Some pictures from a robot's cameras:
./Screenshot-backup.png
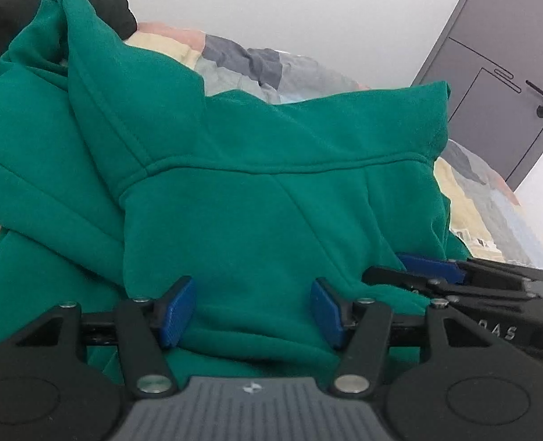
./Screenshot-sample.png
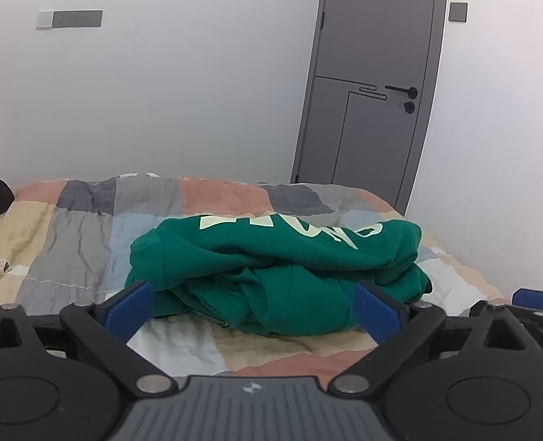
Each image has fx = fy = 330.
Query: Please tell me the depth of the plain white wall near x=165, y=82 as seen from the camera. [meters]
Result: The z-distance from the camera to the plain white wall near x=165, y=82 is 1.74 meters.
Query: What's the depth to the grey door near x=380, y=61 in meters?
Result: The photo places the grey door near x=380, y=61 at a depth of 1.62 meters.
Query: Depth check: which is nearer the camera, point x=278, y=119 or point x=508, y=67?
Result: Between point x=508, y=67 and point x=278, y=119, the nearer to the camera turns out to be point x=508, y=67.
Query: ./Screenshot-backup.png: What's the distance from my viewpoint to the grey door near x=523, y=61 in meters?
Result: The grey door near x=523, y=61 is at a depth of 1.19 meters.
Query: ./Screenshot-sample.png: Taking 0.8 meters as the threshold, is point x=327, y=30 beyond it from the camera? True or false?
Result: True
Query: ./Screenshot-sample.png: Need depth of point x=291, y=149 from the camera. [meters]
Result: The photo places point x=291, y=149 at a depth of 2.35 meters.
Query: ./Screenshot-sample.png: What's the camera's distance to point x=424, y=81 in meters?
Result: Relative to the camera, point x=424, y=81 sits at a depth of 1.39 meters.
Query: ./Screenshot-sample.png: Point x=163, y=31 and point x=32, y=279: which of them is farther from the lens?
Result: Of point x=163, y=31 and point x=32, y=279, the one sitting further away is point x=163, y=31.
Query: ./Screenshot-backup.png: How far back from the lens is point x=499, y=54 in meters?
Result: The camera sees point x=499, y=54 at a depth of 1.34 meters.
